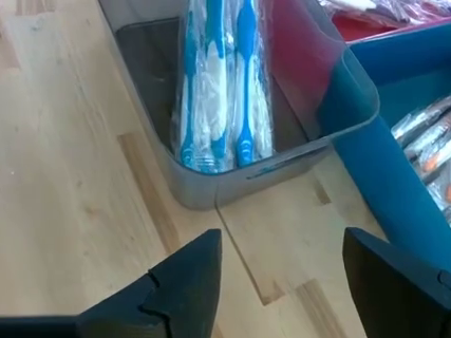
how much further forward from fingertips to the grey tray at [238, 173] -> 0.078 m
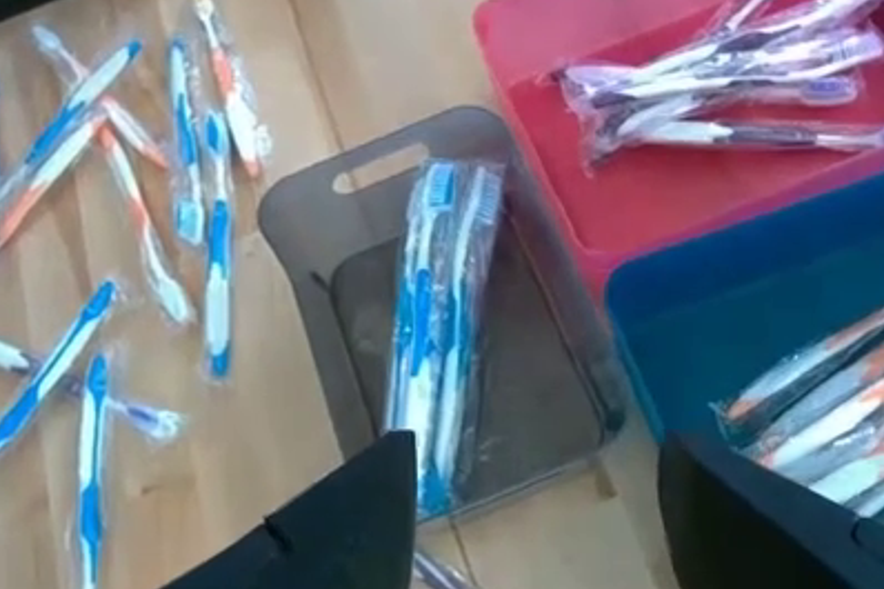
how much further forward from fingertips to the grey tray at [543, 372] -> 0.276 m
